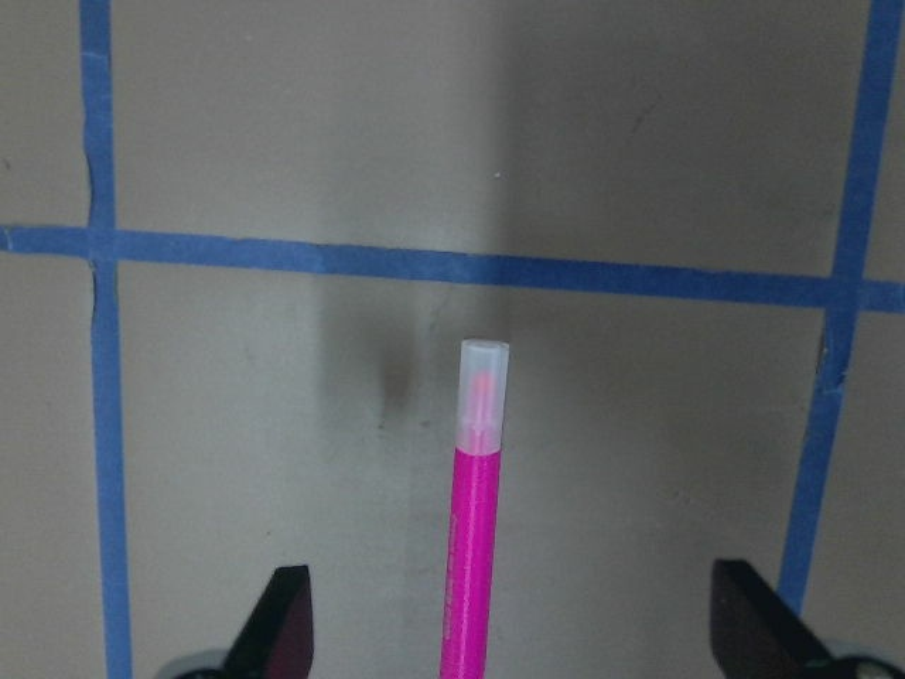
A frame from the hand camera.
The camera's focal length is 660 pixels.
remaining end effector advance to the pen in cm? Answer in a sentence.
Along the gripper's pointing direction, the pen lies ahead of the fingertips by 5.7 centimeters.
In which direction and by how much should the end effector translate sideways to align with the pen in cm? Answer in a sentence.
For the fingers to line up with the pen, the hand should shift 0.7 centimeters to the left.
